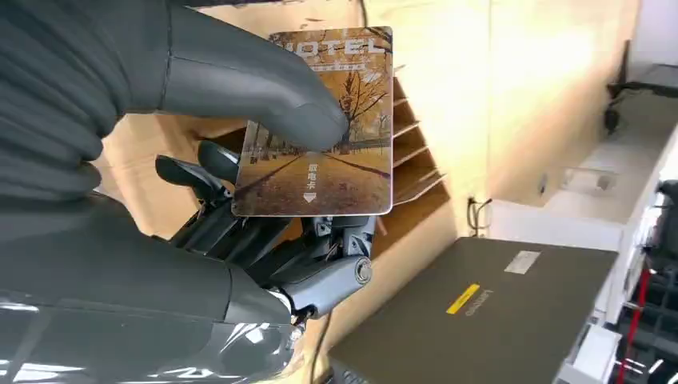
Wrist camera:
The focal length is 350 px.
hey which is further back, the spot at pixel (416, 27) or the spot at pixel (612, 198) spot at pixel (612, 198)
Please compare the spot at pixel (638, 118) and the spot at pixel (536, 192) and say which is nearer to the camera. spot at pixel (536, 192)
Measure the spot at pixel (638, 118) to the spot at pixel (536, 192), straight line. Answer in inches. A rough figure will do. 38
i need the depth for the spot at pixel (440, 234)
Answer in inches. A rough figure will do. 25
